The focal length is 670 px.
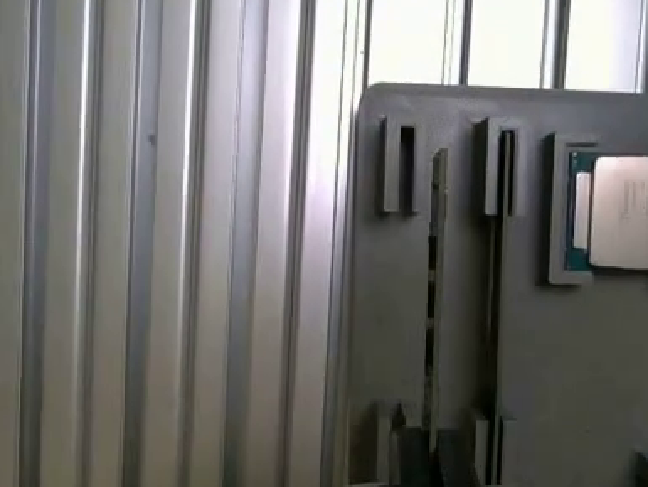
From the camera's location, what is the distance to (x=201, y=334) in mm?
264

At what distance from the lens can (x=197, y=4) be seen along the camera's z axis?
0.857 feet

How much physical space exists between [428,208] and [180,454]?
138 millimetres

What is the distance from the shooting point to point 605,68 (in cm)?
25.9

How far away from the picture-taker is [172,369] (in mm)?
265

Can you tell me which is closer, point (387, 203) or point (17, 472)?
point (387, 203)

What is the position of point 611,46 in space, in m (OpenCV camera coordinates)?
(0.116, -0.079, 0.259)

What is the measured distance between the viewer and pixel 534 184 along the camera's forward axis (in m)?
0.25

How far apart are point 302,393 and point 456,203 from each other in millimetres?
97

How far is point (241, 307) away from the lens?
264mm

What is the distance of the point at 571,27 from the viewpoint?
0.848 ft

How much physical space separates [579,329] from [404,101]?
0.11 metres

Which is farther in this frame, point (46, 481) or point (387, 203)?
point (46, 481)

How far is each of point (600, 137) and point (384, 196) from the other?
0.09 metres

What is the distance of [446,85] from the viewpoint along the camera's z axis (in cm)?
25.4

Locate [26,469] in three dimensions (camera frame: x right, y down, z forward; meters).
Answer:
(-0.118, 0.089, 0.267)

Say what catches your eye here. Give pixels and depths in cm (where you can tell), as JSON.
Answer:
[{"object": "processor chip", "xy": [637, 211], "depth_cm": 23.9}, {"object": "ram", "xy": [431, 294]}]
